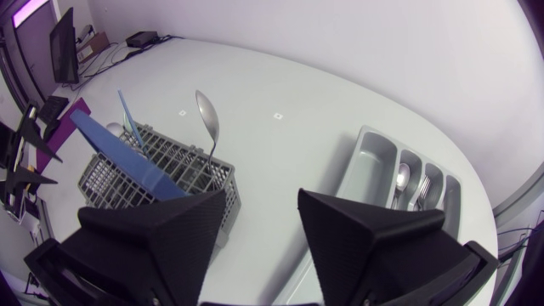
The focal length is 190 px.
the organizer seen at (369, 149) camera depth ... 14 inches
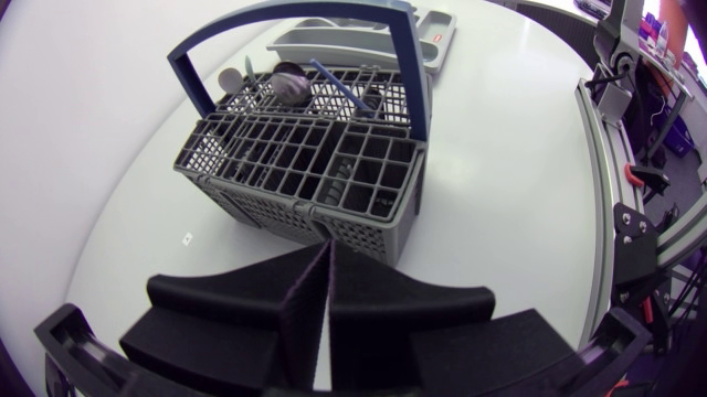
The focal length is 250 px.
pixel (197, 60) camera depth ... 22 inches
